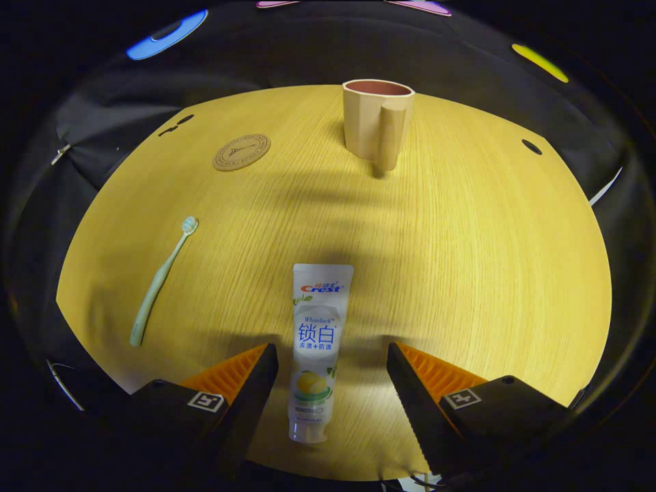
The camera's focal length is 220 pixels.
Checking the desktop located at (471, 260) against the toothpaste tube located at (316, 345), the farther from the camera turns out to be the desktop.
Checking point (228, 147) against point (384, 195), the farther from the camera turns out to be point (228, 147).
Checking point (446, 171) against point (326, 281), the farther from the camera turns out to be point (446, 171).
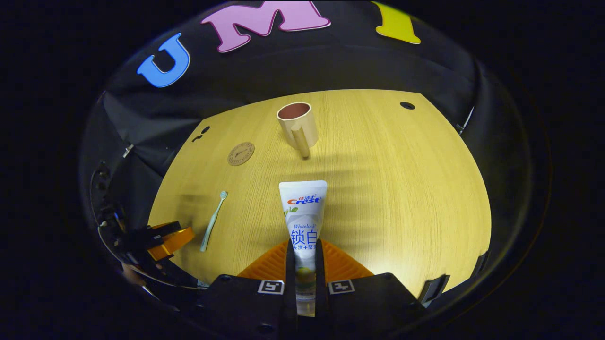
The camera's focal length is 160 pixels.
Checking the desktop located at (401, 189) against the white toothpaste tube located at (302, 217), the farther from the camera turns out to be the desktop.
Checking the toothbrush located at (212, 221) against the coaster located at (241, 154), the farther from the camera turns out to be the coaster.
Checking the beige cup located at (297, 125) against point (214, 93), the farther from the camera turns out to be point (214, 93).
